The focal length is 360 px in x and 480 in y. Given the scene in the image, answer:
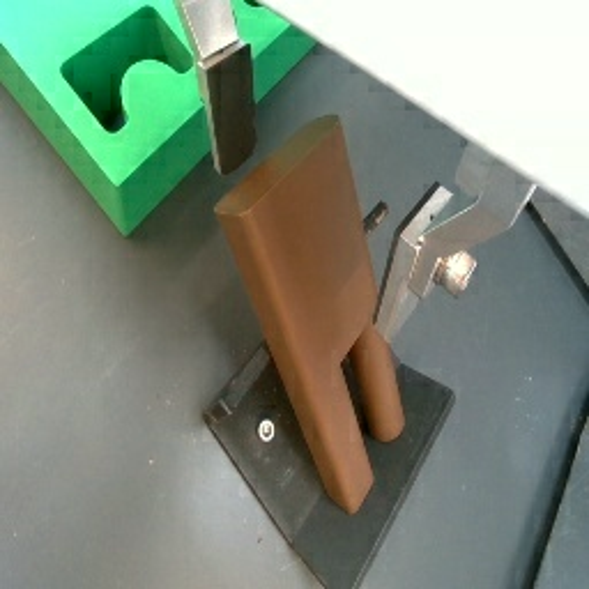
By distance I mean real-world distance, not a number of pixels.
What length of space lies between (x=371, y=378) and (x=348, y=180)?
3.53 inches

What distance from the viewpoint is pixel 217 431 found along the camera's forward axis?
8.18 inches

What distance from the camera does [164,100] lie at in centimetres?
19.6

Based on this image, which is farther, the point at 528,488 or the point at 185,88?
the point at 528,488

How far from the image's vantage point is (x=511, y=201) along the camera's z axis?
3.24 inches

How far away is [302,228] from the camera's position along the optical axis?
0.144 meters

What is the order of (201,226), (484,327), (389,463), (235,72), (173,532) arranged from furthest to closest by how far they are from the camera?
(484,327), (201,226), (389,463), (173,532), (235,72)

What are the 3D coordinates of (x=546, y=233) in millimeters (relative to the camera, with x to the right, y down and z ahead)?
(255, -45, 350)

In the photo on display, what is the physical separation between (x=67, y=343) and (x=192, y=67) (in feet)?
0.450

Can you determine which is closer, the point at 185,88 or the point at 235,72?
the point at 235,72

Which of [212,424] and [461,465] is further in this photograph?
[461,465]

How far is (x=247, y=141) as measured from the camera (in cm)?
16.0

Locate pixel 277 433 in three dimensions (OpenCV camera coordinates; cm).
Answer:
(-0.6, 6.4, 21.9)

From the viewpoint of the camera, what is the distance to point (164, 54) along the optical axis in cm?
22.3

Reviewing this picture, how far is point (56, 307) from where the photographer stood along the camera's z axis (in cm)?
20.2

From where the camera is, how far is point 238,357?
229 millimetres

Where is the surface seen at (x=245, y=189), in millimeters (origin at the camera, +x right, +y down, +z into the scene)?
(-16, -30, 138)

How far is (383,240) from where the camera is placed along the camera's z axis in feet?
0.941

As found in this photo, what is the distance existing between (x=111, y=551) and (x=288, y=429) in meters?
0.106

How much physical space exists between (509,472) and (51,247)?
0.342 metres

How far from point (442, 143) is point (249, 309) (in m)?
0.227

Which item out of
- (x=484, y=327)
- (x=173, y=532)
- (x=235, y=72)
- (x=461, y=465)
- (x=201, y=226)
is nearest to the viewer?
(x=235, y=72)

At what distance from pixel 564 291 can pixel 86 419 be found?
0.411 m
